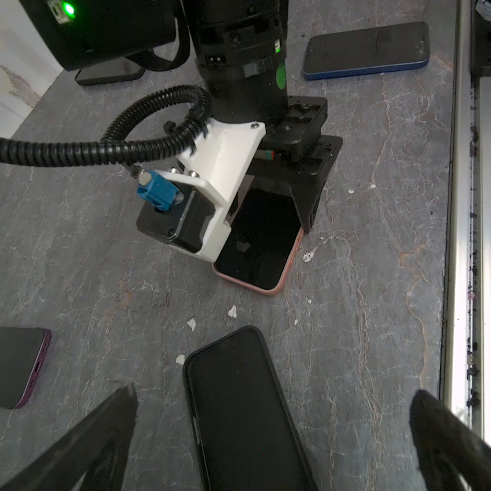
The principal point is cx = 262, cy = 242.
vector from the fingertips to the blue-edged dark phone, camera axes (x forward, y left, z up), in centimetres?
(24.5, -11.6, 27.1)

